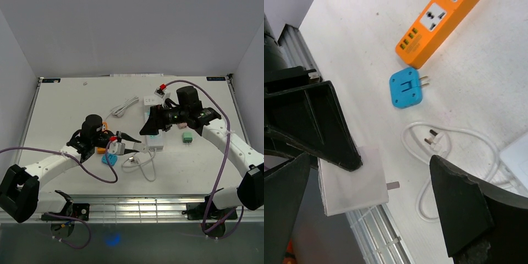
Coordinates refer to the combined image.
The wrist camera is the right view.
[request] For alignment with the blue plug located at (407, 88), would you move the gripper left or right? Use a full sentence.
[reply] For alignment with the blue plug located at (407, 88), the direction of travel is right.
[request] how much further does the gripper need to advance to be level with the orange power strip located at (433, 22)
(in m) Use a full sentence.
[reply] The fingertips would draw level with the orange power strip located at (433, 22) after a forward move of 0.263 m.
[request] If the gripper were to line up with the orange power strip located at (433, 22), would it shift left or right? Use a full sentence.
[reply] Aligning the TCP with the orange power strip located at (433, 22) requires a shift to the right.
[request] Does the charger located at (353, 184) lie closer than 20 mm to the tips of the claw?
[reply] No
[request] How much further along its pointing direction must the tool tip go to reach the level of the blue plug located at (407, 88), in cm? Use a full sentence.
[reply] The gripper's remaining advance to be level with the blue plug located at (407, 88) is 21.8 cm.
